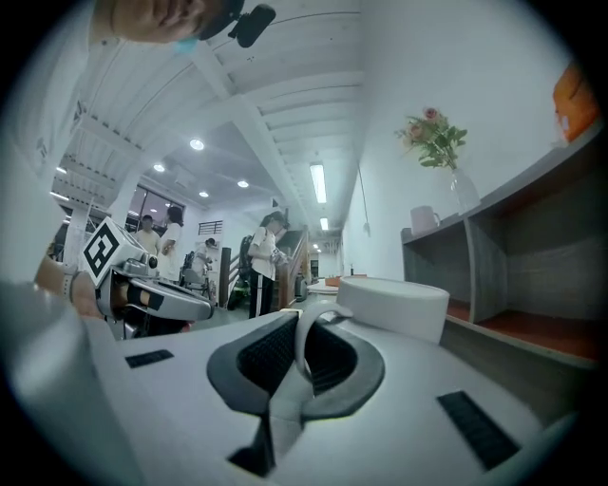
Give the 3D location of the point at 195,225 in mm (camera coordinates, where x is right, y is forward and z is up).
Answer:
(-3372, 3858, 445)

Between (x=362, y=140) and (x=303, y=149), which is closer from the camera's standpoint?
(x=362, y=140)

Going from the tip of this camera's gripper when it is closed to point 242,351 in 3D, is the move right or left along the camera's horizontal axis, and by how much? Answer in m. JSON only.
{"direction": "left", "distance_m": 0.023}

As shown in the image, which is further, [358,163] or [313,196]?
[313,196]

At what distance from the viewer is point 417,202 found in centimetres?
56.6

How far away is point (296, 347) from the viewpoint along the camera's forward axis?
3.67 inches

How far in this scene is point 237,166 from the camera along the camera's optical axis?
8.245ft

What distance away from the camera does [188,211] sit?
148.92 inches

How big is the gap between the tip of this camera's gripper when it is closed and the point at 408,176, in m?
0.846

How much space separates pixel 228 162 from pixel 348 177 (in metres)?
2.392

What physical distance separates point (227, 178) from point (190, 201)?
2101mm

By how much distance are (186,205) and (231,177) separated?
2318mm

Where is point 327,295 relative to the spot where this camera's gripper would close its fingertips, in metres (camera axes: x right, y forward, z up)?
(0.184, 0.898, -0.359)

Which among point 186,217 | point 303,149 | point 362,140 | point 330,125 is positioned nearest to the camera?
point 362,140

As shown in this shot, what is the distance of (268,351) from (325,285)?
1195 millimetres

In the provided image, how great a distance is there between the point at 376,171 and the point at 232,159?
8.071 feet

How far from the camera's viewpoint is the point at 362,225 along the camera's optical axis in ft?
6.211

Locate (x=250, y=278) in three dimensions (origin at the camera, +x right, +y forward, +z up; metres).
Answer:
(-0.558, 1.436, -0.412)

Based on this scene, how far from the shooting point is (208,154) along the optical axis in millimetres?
2080

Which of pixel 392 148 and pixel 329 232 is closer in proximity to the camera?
pixel 392 148

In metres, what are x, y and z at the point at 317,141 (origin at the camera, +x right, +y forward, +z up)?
(0.222, 1.923, 1.484)

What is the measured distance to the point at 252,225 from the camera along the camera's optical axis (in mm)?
4051

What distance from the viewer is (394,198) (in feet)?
2.704

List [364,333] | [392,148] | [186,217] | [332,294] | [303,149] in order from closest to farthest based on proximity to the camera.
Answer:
1. [364,333]
2. [392,148]
3. [332,294]
4. [303,149]
5. [186,217]

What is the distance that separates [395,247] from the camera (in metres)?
0.854

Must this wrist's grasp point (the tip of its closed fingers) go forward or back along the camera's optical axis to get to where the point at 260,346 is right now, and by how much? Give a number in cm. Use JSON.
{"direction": "back", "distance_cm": 4.0}

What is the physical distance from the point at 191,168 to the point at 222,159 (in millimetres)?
882
